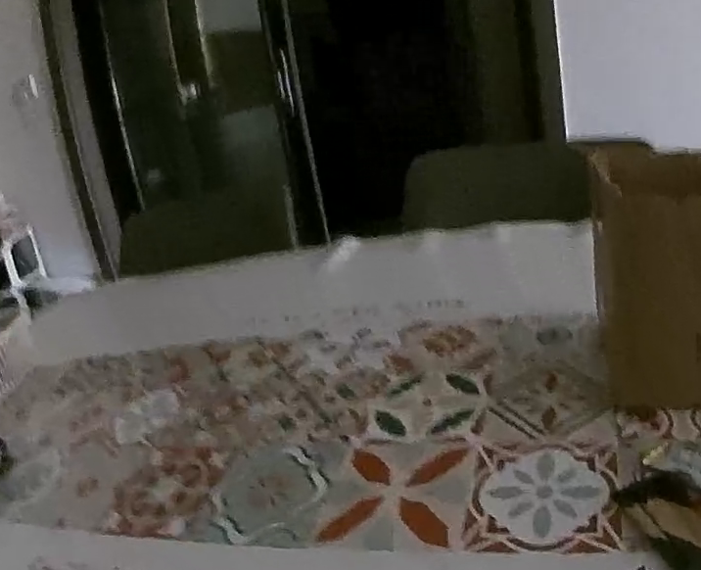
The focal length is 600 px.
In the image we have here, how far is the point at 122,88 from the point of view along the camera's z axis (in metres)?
1.887

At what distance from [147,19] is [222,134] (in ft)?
1.651

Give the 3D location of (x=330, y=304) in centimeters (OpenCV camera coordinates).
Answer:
(-2.2, 2.1, 67.1)

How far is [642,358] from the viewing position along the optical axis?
34.3 centimetres

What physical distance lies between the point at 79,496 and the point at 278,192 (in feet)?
1.970

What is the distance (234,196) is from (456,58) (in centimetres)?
92.4

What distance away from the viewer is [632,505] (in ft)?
0.892

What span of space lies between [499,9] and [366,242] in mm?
990

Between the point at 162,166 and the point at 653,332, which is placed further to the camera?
the point at 162,166

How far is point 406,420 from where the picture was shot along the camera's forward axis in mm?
418

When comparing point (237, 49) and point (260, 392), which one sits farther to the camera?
point (237, 49)

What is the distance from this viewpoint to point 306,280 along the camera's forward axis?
773mm

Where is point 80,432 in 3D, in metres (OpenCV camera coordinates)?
(-0.273, 0.125, 0.545)

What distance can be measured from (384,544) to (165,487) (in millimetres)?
193

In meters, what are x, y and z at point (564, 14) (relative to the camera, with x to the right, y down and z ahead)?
(0.463, -0.691, 1.314)

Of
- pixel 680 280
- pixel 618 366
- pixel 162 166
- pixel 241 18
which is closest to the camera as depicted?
pixel 680 280

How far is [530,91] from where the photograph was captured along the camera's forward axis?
1.487 m

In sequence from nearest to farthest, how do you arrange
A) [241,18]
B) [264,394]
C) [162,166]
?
1. [264,394]
2. [241,18]
3. [162,166]

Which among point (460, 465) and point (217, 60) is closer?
point (460, 465)

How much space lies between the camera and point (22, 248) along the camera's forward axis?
199.0 cm

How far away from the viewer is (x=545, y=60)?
136.8 cm

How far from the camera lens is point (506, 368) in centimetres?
45.2

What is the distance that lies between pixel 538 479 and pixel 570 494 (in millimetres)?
23
